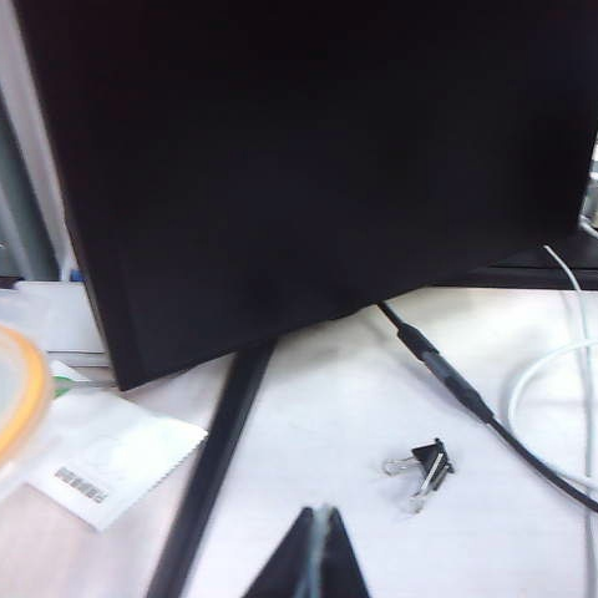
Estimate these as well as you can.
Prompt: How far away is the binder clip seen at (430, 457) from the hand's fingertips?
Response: 21.0 cm

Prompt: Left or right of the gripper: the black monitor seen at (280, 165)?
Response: Left

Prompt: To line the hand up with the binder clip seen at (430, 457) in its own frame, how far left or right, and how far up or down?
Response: Right by 3.5 cm and down by 13.7 cm

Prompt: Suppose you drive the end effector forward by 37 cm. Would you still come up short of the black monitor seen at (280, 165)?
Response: No

